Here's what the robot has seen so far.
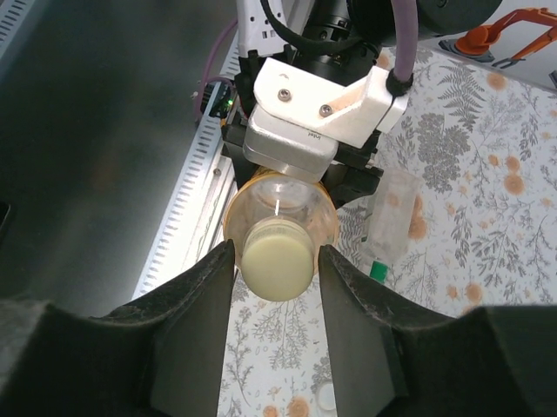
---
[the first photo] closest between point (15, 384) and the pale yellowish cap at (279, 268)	Point (15, 384).
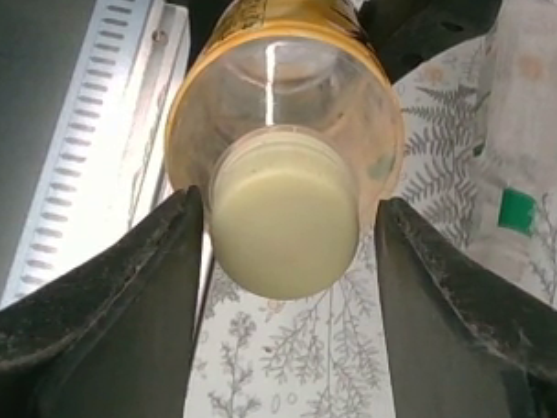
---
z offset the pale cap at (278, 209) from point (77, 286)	5cm.
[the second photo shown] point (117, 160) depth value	52cm.
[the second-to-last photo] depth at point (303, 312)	51cm.
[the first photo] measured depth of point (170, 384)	7cm.
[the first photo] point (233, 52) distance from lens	61cm.
